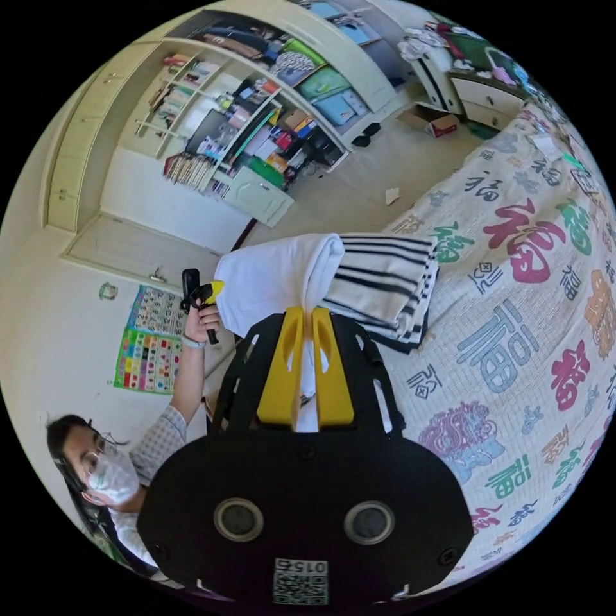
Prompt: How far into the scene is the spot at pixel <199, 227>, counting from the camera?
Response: 75.8 in

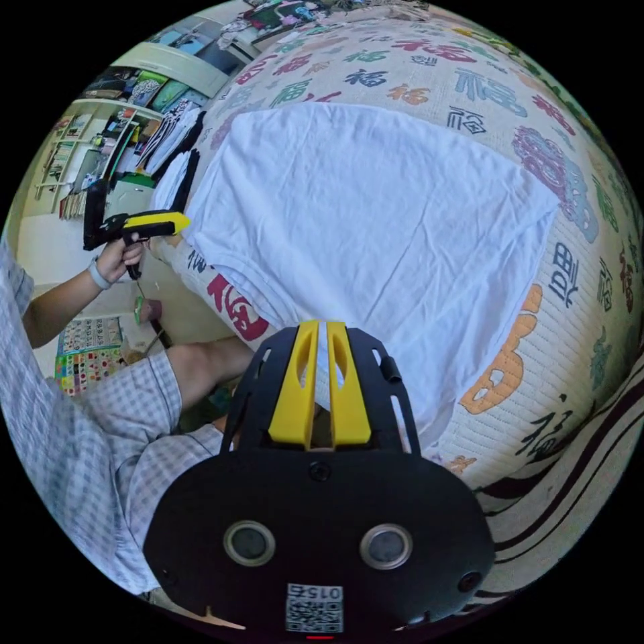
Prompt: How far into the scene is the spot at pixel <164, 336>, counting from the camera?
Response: 56.1 in

